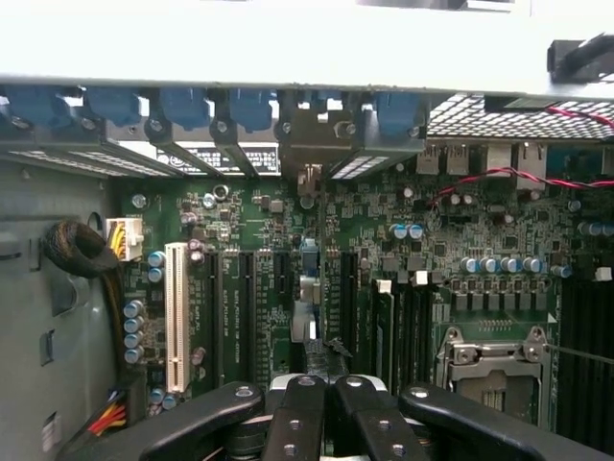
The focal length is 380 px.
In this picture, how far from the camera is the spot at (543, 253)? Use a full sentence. The picture puts the spot at (543, 253) at a depth of 239 mm.
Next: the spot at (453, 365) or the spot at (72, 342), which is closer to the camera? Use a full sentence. Of the spot at (453, 365) and the spot at (72, 342), nearest the camera position is the spot at (72, 342).
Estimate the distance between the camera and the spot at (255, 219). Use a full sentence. The range from the camera to the spot at (255, 219) is 229 mm.
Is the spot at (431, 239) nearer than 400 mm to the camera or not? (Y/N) Y
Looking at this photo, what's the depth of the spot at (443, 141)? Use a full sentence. Along the camera's viewing axis, the spot at (443, 141) is 204 mm out.
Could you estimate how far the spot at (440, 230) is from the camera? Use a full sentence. The picture puts the spot at (440, 230) at a depth of 234 mm.
